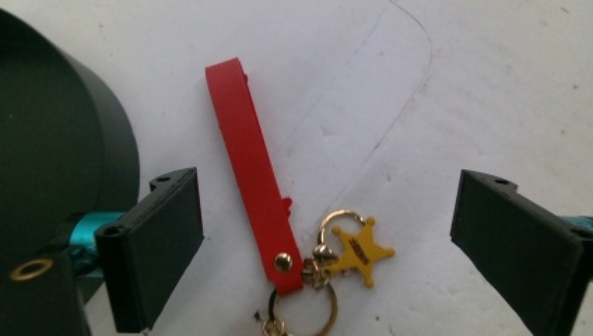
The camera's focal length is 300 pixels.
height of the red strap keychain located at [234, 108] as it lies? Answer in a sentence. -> In this pose, the height of the red strap keychain located at [234, 108] is 1.5 centimetres.
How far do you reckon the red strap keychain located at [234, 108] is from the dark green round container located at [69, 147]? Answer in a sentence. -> The dark green round container located at [69, 147] lies at a distance from the red strap keychain located at [234, 108] of about 8.2 centimetres.
